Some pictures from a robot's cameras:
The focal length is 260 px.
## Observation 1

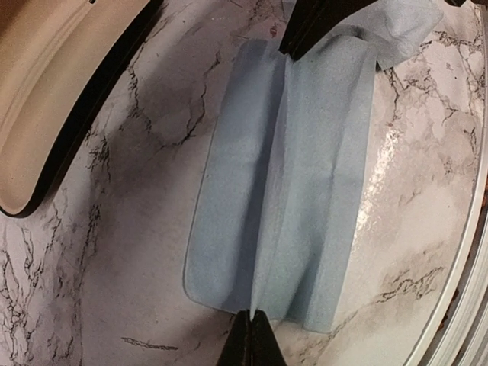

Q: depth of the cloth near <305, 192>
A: 110 millimeters
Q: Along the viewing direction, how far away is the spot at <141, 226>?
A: 110 millimeters
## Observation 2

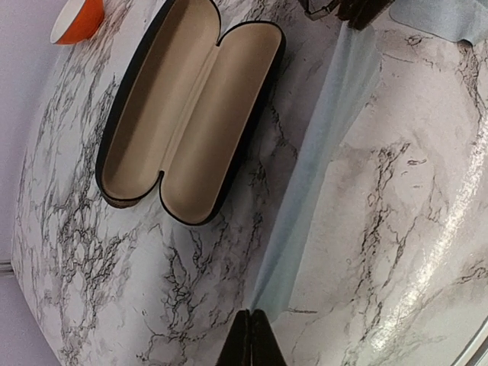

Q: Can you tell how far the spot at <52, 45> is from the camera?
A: 374 millimeters
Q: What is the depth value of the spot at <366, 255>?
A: 144 millimeters
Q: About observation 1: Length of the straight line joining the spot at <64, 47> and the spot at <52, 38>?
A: 11 millimeters
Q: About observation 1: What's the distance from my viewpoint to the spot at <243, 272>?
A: 105 millimeters
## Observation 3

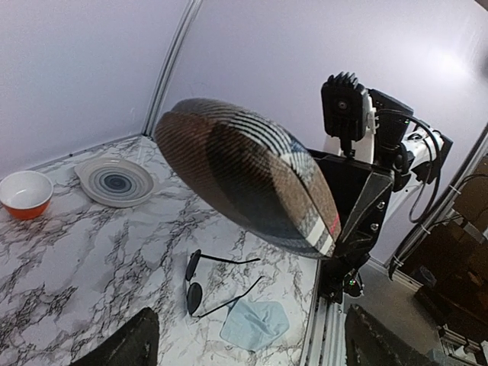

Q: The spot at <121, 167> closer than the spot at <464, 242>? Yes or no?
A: yes
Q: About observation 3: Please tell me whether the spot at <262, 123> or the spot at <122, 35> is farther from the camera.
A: the spot at <122, 35>
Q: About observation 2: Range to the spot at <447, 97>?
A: 126 millimeters
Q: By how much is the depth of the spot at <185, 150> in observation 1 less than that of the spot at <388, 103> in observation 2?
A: 28 millimeters
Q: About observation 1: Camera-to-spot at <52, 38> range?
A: 109 millimeters
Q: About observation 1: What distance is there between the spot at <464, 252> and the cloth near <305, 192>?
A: 103 millimeters
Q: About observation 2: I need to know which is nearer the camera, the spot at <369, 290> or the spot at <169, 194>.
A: the spot at <369, 290>
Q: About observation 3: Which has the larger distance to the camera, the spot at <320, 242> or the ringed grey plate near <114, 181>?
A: the ringed grey plate near <114, 181>
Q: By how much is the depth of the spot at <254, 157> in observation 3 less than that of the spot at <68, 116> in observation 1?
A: 24 millimeters
